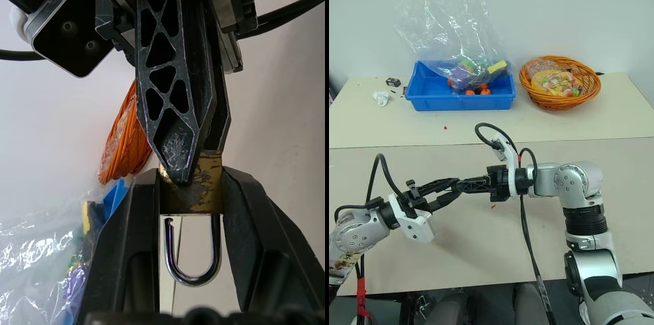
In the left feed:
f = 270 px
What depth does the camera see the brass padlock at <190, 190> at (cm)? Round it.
9 cm

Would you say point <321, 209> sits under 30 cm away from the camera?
yes

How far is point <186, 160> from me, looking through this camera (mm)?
84 mm

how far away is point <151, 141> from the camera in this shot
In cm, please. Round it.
9 cm

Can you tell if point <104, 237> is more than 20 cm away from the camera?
no

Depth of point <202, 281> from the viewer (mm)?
93 mm

